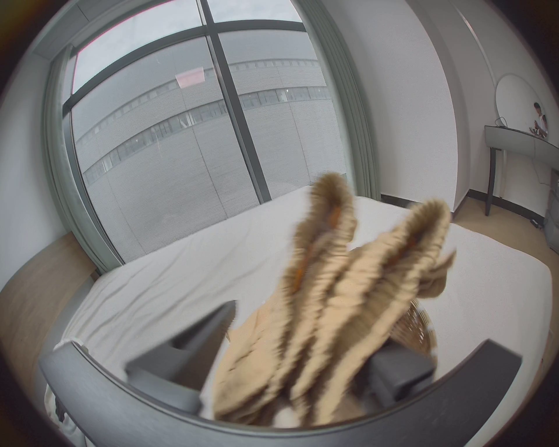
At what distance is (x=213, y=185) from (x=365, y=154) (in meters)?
1.269

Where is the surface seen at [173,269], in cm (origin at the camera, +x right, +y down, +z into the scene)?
(-46.3, 20.0, 56.5)

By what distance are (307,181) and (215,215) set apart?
0.779m

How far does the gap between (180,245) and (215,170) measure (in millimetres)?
582

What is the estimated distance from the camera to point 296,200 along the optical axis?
91.4cm

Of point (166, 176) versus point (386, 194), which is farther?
point (386, 194)

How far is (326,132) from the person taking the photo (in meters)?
1.098

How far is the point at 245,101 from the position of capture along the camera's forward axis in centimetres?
86.2

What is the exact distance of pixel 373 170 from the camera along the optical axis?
117.0 cm

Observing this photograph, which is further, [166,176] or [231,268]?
[166,176]

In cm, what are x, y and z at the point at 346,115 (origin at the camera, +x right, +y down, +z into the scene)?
(54.4, -87.2, 98.4)

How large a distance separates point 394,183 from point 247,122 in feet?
4.401

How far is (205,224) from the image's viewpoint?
43.65 inches

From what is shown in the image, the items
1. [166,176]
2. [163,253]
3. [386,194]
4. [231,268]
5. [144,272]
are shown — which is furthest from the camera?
[386,194]

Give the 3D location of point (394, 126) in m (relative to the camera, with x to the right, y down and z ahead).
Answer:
(0.934, -0.793, 0.893)

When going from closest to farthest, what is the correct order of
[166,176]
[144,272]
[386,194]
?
[144,272]
[166,176]
[386,194]

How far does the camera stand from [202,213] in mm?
1081

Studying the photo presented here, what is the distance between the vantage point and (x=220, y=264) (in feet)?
1.703

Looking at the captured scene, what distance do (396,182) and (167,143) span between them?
6.185 ft

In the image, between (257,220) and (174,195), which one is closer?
(257,220)

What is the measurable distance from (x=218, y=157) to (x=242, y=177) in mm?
240

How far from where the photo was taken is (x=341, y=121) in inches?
39.56

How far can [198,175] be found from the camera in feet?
3.268
